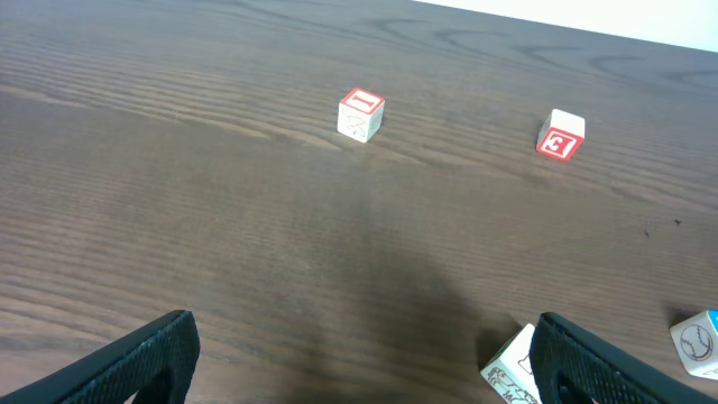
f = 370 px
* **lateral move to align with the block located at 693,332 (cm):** right 20
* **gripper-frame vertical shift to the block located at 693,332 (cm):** down 10
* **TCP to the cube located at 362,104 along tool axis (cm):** 24
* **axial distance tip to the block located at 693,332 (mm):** 93
